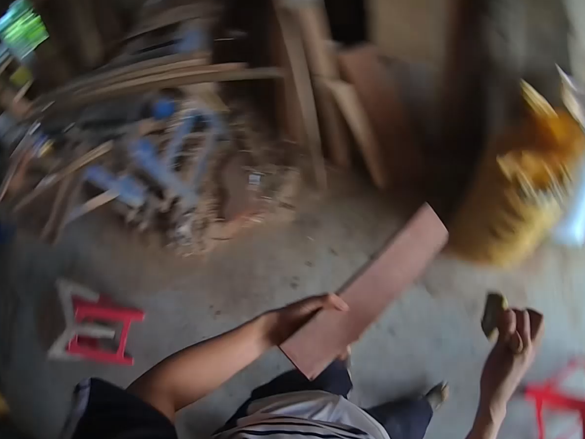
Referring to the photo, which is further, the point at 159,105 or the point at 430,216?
the point at 159,105

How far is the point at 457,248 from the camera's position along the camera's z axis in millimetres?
1150

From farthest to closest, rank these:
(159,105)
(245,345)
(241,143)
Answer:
(241,143), (159,105), (245,345)

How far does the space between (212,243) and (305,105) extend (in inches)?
33.22

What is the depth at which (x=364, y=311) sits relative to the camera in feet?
1.420

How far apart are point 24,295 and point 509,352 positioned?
295.2 centimetres

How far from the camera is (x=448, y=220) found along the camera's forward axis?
3.873 ft

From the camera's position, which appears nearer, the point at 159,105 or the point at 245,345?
the point at 245,345

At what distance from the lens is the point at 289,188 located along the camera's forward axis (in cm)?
153.0

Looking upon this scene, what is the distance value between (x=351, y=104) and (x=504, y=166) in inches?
30.74

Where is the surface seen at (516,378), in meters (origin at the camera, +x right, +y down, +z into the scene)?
(0.286, 0.196, 0.262)

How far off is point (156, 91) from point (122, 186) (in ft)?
1.683

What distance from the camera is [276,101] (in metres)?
1.496

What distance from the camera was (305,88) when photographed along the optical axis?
1.289 metres

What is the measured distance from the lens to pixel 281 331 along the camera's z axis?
16.95 inches

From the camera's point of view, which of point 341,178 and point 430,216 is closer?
point 430,216

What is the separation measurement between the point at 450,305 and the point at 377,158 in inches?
29.10

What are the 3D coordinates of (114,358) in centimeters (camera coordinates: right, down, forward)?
(-98.4, 77.1, 134.1)

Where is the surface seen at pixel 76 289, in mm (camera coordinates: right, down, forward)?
(-1100, 355, 1227)

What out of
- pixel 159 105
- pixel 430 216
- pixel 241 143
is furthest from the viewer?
pixel 241 143

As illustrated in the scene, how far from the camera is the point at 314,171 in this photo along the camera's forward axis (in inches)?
58.49

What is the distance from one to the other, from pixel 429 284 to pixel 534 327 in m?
0.955

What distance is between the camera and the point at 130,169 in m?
1.144
